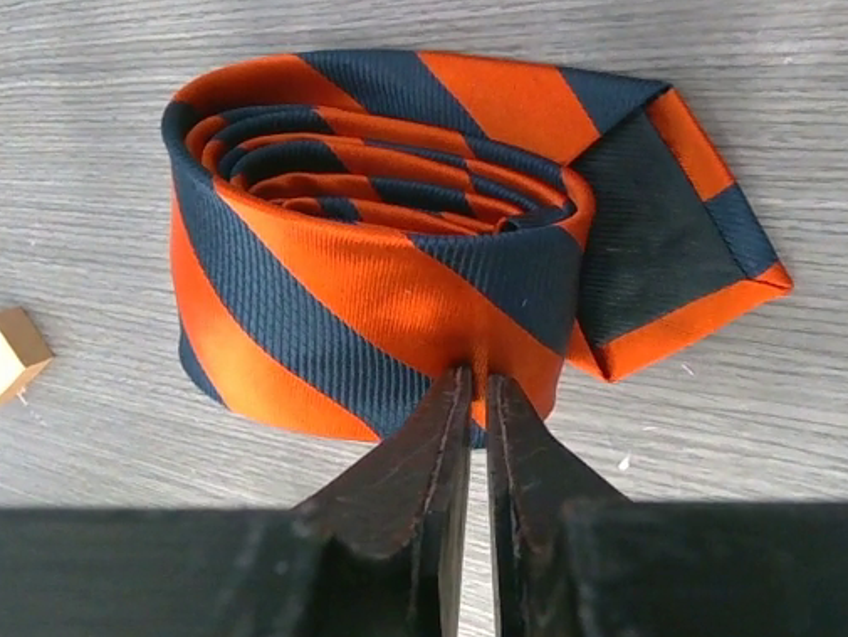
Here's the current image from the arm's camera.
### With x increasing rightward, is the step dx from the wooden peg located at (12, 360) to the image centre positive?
yes

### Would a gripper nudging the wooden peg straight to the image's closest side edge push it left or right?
left

